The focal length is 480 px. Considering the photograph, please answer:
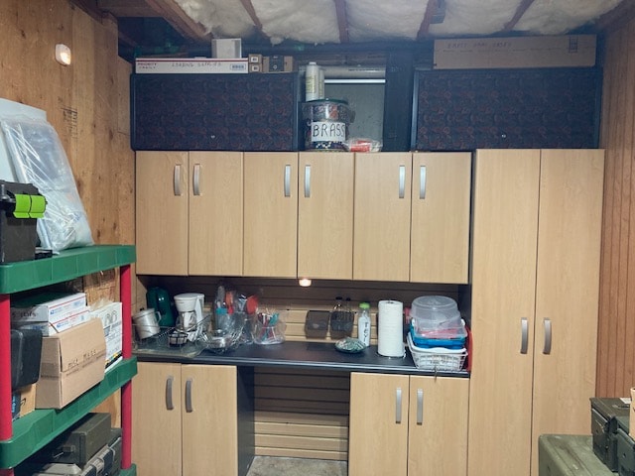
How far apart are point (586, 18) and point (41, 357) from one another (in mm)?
2727

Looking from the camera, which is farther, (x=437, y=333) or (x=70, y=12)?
(x=437, y=333)

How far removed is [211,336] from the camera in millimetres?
2723

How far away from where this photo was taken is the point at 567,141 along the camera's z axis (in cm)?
251

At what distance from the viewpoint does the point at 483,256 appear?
244 cm

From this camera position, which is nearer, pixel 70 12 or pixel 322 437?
pixel 70 12

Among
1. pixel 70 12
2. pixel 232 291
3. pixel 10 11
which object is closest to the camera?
pixel 10 11

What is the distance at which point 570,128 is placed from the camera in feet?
8.20

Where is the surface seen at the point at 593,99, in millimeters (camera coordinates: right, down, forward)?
(1426, -714, 2477)

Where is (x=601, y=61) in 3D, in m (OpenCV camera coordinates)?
(1.48, -0.92, 2.50)

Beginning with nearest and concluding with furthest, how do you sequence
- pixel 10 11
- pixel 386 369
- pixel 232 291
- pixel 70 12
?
pixel 10 11 → pixel 70 12 → pixel 386 369 → pixel 232 291

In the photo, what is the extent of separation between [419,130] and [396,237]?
59 centimetres

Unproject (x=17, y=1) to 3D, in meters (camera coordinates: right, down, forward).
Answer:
(-1.09, -0.86, 1.75)

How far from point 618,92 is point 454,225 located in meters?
0.99

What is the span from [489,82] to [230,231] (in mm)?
1609

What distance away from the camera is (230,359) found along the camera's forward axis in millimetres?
2541

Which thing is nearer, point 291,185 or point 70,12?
point 70,12

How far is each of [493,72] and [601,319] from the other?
138cm

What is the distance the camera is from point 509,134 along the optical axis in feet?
8.30

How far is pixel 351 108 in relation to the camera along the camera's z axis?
2.91 metres

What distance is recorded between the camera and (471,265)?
2.50 metres

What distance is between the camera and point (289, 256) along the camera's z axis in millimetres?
2670

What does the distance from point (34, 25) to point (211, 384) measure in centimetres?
182
